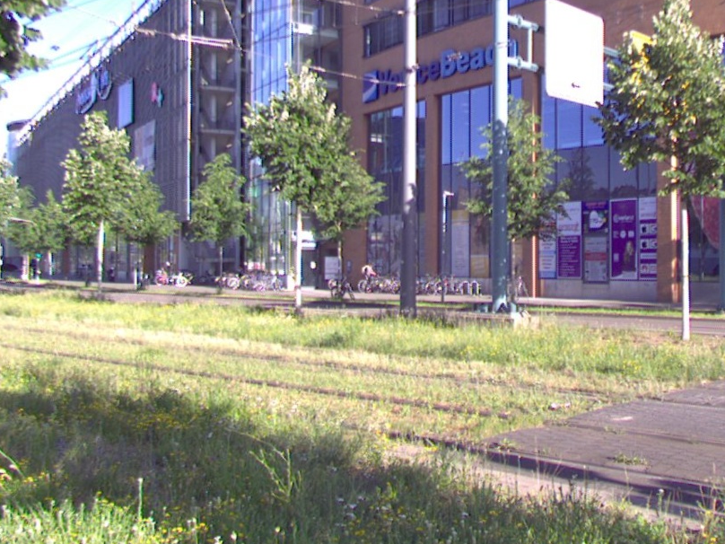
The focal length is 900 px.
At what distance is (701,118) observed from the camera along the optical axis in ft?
52.4

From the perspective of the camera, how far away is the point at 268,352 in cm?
1744

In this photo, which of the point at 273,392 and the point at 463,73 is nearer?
the point at 273,392

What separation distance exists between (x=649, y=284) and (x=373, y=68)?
23313 mm

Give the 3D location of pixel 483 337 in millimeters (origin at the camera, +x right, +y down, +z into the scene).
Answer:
(2312, 1191, 16834)

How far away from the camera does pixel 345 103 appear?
56222 millimetres

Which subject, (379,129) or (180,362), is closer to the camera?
(180,362)

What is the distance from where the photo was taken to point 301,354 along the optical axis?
16840mm

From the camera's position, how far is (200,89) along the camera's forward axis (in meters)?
66.7

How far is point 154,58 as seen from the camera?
7450 centimetres

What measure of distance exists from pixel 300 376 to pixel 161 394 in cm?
224

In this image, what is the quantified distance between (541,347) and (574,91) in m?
7.47

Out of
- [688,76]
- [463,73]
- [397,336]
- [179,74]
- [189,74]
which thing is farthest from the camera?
[179,74]

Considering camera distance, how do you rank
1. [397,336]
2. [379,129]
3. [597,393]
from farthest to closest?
[379,129] > [397,336] > [597,393]

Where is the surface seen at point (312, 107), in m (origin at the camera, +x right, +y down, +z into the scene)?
(-1.24, -4.10, 23.09)

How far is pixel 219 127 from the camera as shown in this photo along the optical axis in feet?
233

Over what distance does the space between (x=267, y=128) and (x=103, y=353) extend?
24.9 ft

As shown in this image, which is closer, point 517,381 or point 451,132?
point 517,381

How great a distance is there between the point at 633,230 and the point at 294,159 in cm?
1955

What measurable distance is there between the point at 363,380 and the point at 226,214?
35577mm

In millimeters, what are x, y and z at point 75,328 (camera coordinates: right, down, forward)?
(-7521, 1415, 24817)

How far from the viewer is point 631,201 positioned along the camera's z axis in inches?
1463

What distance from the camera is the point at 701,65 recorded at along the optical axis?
14615 millimetres
